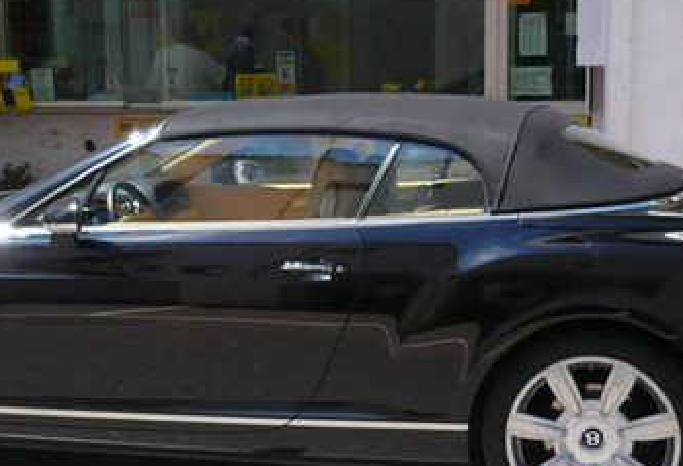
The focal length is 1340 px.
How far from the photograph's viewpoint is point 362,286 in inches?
196

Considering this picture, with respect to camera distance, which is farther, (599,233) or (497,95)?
(497,95)

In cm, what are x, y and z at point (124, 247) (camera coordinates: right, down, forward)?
(-85, 6, 523)

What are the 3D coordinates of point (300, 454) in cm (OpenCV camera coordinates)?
(-16, 85, 515)

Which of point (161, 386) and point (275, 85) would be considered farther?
point (275, 85)

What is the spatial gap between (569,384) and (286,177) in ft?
4.48

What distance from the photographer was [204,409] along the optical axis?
517cm

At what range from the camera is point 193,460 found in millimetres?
6031

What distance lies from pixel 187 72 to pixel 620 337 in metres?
7.91

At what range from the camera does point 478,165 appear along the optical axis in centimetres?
510

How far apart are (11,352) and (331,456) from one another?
1359 mm

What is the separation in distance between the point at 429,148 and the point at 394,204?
0.26 m

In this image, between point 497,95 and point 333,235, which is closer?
point 333,235

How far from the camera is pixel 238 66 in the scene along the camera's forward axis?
1201 centimetres

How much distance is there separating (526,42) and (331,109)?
6.17 m

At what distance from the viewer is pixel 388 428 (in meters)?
5.00

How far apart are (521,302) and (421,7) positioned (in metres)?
7.00

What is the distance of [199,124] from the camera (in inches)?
214

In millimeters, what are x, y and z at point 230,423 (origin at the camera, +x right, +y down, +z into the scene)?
(-427, 736, 5145)

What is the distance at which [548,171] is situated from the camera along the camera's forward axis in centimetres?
509

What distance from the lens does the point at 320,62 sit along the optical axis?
11861mm
